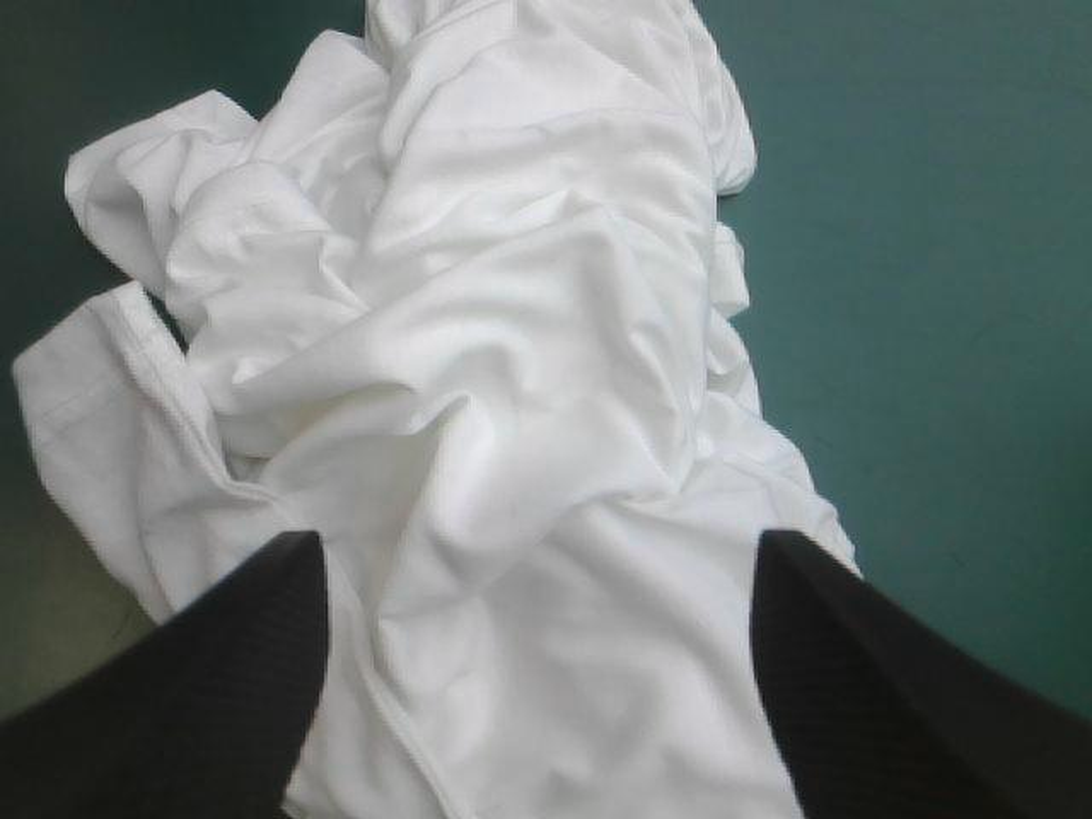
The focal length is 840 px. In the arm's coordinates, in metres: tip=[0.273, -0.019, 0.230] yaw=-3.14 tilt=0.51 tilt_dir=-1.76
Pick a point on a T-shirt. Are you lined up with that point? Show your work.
T-shirt: at (495, 342)
Spot straight below the gripper: (507, 542)
Gap right in the picture ~ -0.002 m
Gap up in the picture ~ 0.052 m
Picture right, in the arm's axes = (cos(yaw), sin(yaw)) = (cos(-3.14), sin(-3.14)) = (-1.000, -0.002)
Picture up, in the arm's axes = (-sin(yaw), cos(yaw)) = (0.002, -1.000)
Move = gap right * picture right + gap up * picture up = -0.002 * (-1.000, -0.002) + 0.052 * (0.002, -1.000) = (0.002, -0.052) m
Goal = tip + move = (0.273, -0.019) + (0.002, -0.052) = (0.275, -0.071) m
Length of the move = sqrt(0.002**2 + (-0.052)**2) = 0.052 m
Lined up (within 0.02 m)? 0.052 >= 0.02, so no
